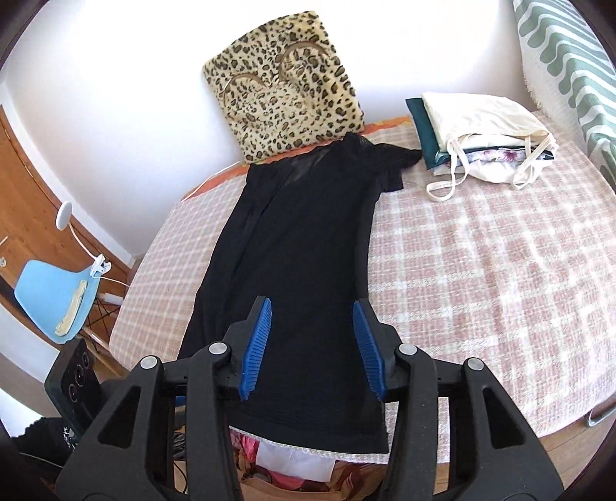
Q: Camera distance of the surface at (304, 40)? Reply in plain English.
A: Close to 40.6 cm.
Q: Let me know the depth of the surface at (106, 204). Reply in plain English.
A: I'd estimate 106.6 cm.
Q: Quick one: depth of the surface at (323, 346)? Reply in plain English.
A: Looks like 24.6 cm.
